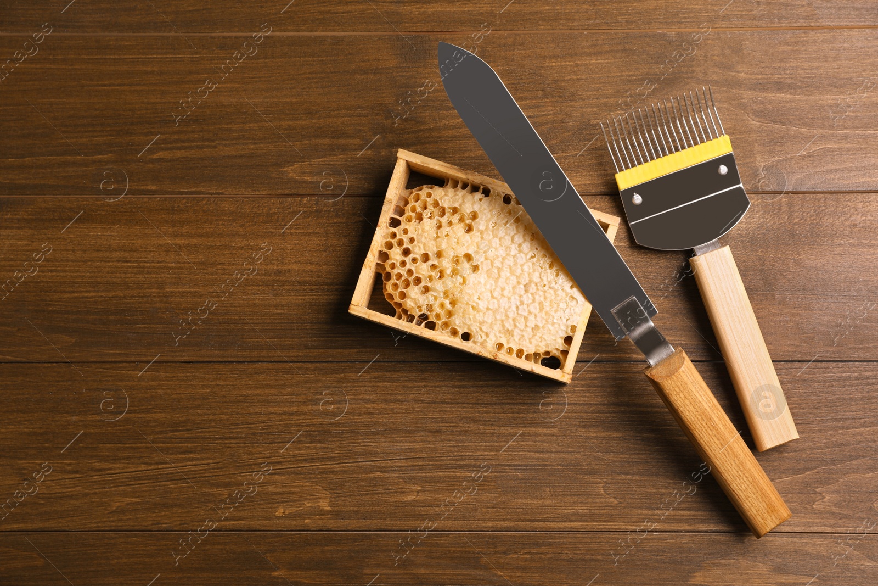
- Give me the range from the camera to the yellow plastic strip @ x=674, y=162. (in meters)
= 0.397
- What's the spatial distance between the metal tine @ x=659, y=128 and the yellow plastic strip @ x=674, y=162? (in meters)
= 0.031
- Calculate the distance from the uncapping knife @ x=604, y=278 to the wooden frame @ x=437, y=335. (in meters)
= 0.105
- So how far away from us is the uncapping knife @ x=604, y=278 in this picture? (in meters)
= 0.379
- From the camera, how far is the metal tine @ x=659, y=128? (in meters)
= 0.414
